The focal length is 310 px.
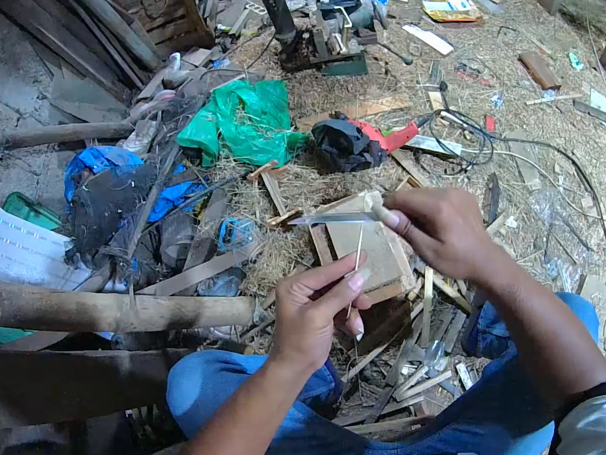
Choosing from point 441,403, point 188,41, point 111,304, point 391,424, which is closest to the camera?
point 111,304

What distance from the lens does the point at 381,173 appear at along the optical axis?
0.91 m

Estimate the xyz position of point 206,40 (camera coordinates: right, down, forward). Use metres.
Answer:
(-0.461, -0.917, 1.247)

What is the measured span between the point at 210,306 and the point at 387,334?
0.48m

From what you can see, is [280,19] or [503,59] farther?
[503,59]

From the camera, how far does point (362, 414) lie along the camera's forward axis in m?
0.71

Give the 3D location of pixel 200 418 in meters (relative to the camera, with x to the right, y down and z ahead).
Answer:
(-0.146, 0.270, 0.359)

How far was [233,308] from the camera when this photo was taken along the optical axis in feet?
2.60

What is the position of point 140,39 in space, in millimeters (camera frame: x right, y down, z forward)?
(-800, -958, 1174)

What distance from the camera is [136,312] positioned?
1.803ft

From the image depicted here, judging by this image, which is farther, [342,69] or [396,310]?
[342,69]

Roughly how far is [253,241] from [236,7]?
1344mm

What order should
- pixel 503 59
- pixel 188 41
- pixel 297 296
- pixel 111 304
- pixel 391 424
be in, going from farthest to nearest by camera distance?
pixel 188 41 → pixel 503 59 → pixel 391 424 → pixel 111 304 → pixel 297 296

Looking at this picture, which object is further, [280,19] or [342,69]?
[342,69]

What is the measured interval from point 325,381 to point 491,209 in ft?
2.25

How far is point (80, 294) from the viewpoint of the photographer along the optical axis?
446mm

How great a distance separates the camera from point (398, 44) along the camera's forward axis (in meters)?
1.06

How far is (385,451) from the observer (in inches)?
16.95

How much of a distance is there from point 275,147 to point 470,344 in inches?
31.32

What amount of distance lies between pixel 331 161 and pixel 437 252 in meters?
0.58

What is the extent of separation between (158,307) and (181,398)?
0.29m

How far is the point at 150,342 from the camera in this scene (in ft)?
2.90

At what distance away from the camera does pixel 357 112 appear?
957 mm
